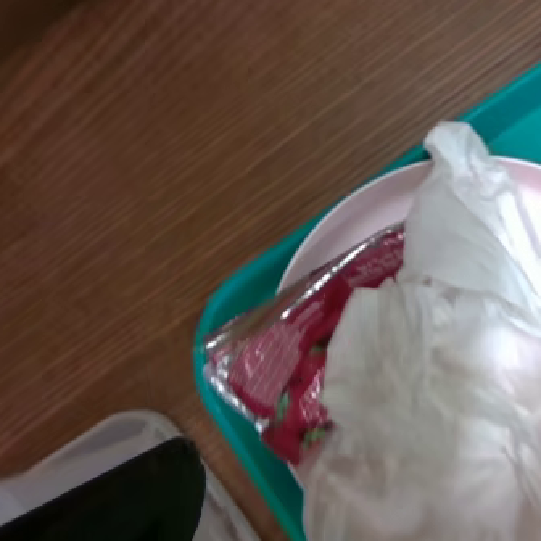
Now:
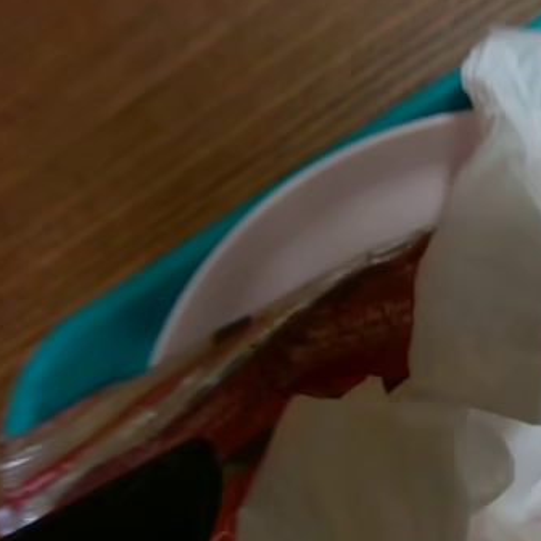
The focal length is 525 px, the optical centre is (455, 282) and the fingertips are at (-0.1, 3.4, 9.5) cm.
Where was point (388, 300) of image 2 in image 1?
[396, 248]
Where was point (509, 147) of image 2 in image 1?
[444, 171]
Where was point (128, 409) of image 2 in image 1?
[268, 311]
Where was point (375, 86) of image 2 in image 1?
[386, 150]
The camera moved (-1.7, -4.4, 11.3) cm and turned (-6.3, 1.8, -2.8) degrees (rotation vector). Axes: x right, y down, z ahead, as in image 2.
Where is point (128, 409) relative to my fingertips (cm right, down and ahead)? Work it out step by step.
In image 1: (268, 311)
Lens distortion: small
With the camera's turn undone = (268, 311) rotated by (6.3, -1.8, 2.8) degrees = (249, 244)
Parallax in y = 244 - 409 = -165 px
Pixels from centre = 244 - 282 = -38 px
Depth = (focal length * move down - pixels from centre * move ahead) / parallax = (525 * (-4.4) - (-38) * 11.3) / (-165) = (-2310 - (-429.4)) / (-165) = -1880.6 / (-165) = 11.4 cm
Right of the camera = (x - centre x) * depth / focal length = (128 - 455) * 11.4 / 525 = -7.1 cm
Down from the camera = (y - centre y) * depth / focal length = (409 - 282) * 11.4 / 525 = 2.8 cm
Offset = (right, down, depth) - fingertips = (-7.1, 2.8, 11.4) - (-0.1, 3.4, 9.5) = (-7.0, -0.6, 1.9) cm
If I closed now, would that point be between the fingertips? no
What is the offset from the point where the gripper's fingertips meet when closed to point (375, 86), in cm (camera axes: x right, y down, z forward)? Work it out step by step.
In image 1: (386, 150)
Lens distortion: small
With the camera's turn undone = (386, 150) rotated by (6.3, -1.8, 2.8) degrees = (375, 82)
Parallax in y = 82 - 86 = -4 px, too small to triangulate
Depth by eye: about 13.7 cm
Right of the camera = (x - centre x) * depth / focal length = (375 - 455) * 13.7 / 525 = -2.1 cm
Down from the camera = (y - centre y) * depth / focal length = (86 - 282) * 13.7 / 525 = -5.1 cm
Offset = (right, down, depth) - fingertips = (-2.1, -5.1, 13.7) - (-0.1, 3.4, 9.5) = (-2.0, -8.5, 4.2) cm
If I closed now, would that point be between the fingertips? no
